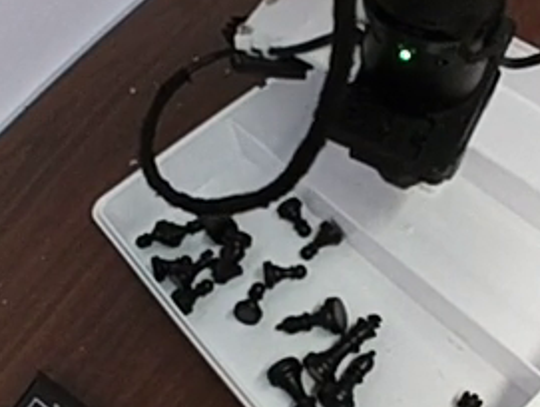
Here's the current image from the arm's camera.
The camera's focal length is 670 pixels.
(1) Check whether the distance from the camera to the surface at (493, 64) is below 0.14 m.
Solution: No.
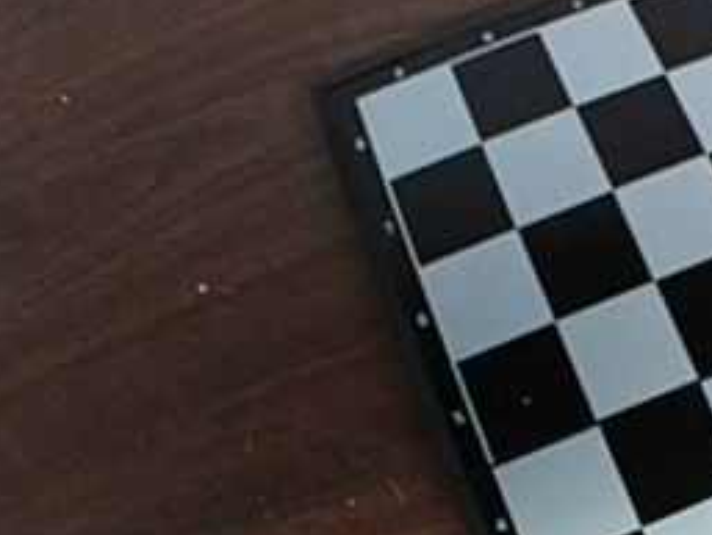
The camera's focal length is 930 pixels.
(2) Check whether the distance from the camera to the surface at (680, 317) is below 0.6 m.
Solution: Yes.
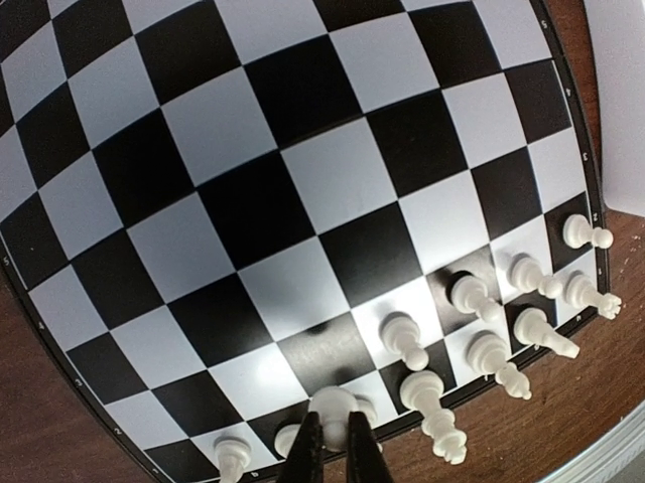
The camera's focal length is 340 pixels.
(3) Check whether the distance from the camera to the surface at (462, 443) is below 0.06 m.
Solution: No.
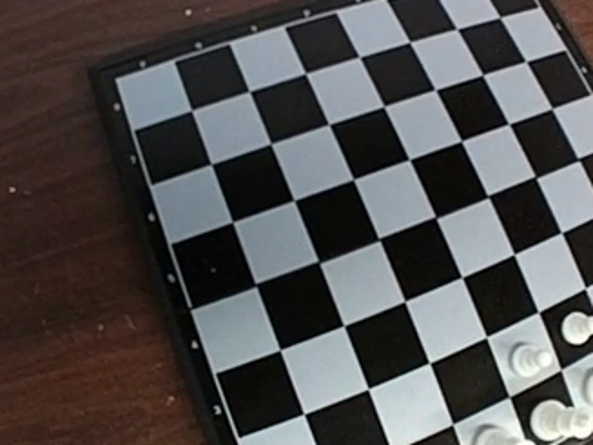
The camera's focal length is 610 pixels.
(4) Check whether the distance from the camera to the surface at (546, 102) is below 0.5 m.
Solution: Yes.
